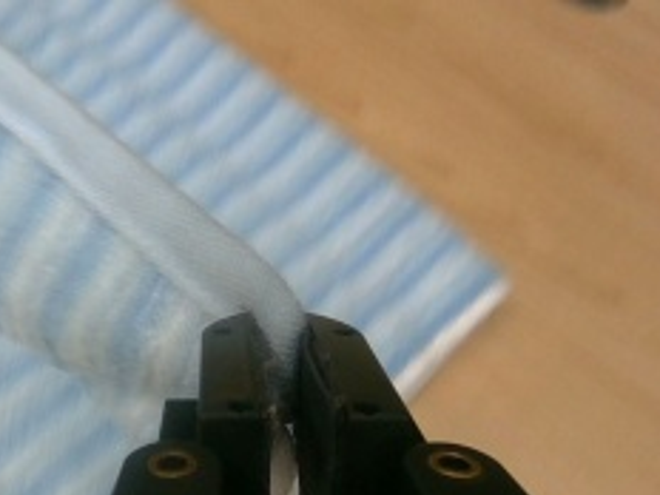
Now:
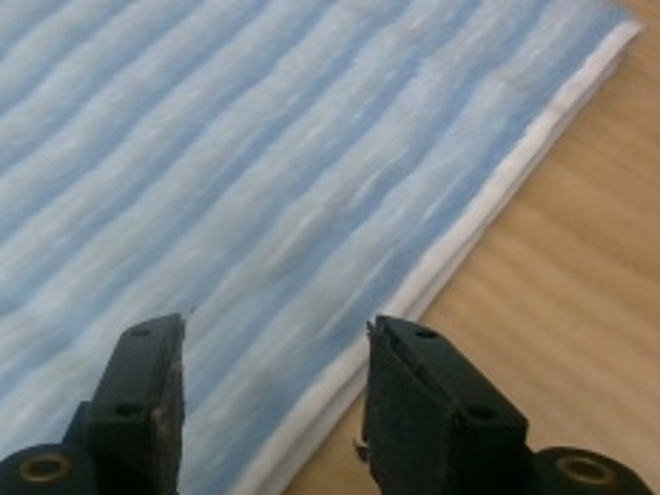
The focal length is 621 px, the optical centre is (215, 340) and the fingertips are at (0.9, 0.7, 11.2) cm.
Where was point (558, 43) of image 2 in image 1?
[440, 296]
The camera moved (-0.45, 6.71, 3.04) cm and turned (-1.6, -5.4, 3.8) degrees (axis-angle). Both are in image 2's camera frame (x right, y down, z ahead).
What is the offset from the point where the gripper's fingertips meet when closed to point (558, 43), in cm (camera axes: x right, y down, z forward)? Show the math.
Match in image 1: (440, 296)
Lens distortion: small
With the camera's turn undone = (440, 296) rotated by (1.6, 5.4, -3.8) degrees = (505, 259)
Disparity in y = 259 - 43 = 216 px
Pixels from centre = 259 - 340 = -81 px
Depth = (focal length · move down - pixels from centre · move ahead) / disparity = (621 · 6.71 - (-81) · 3.04) / 216 = (4166.91 - (-246.24)) / 216 = 4413.15 / 216 = 20.4 cm
Right of the camera ≈ 11.4 cm
Down from the camera ≈ -9.9 cm
Offset = (right, down, depth) - fingertips = (11.4, -9.9, 20.4) - (0.9, 0.7, 11.2) = (10.5, -10.6, 9.2) cm
If I closed now, would that point be between the fingertips? no
